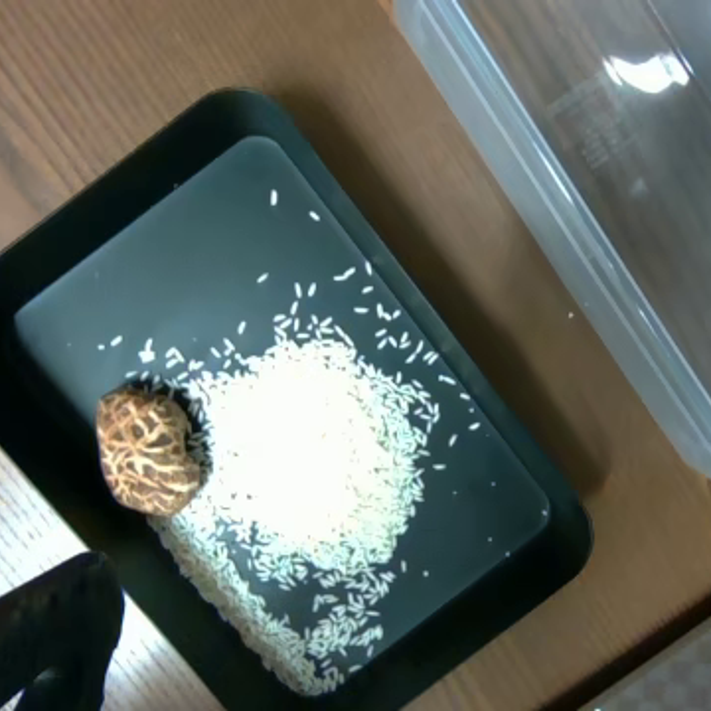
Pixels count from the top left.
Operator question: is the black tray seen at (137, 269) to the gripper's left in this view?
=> yep
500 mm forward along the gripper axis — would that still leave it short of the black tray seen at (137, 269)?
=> nope
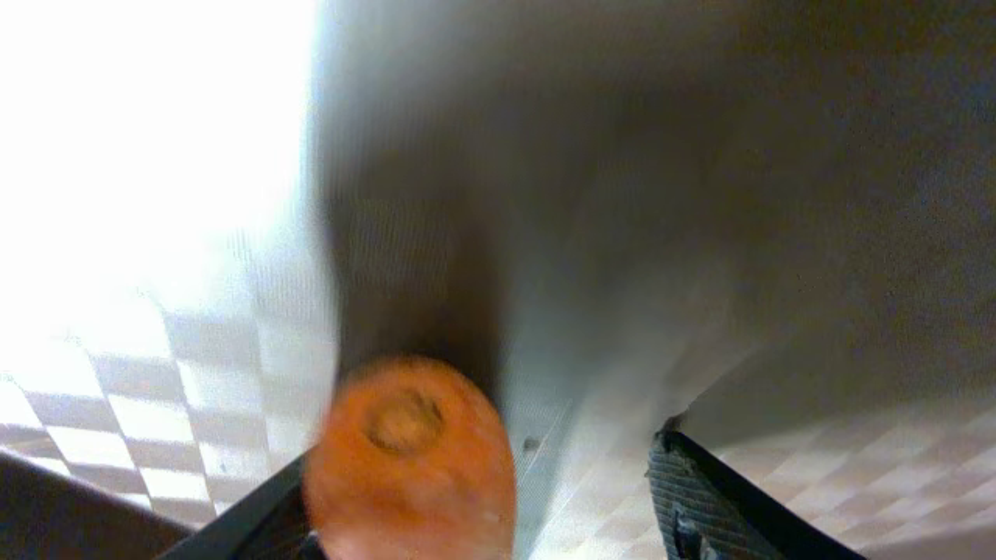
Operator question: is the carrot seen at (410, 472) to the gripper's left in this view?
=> yep
